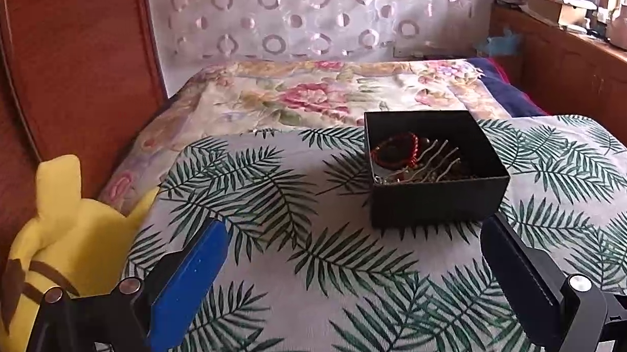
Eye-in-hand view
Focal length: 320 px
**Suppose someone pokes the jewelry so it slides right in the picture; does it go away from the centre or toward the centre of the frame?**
away from the centre

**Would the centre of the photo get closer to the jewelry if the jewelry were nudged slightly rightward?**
no

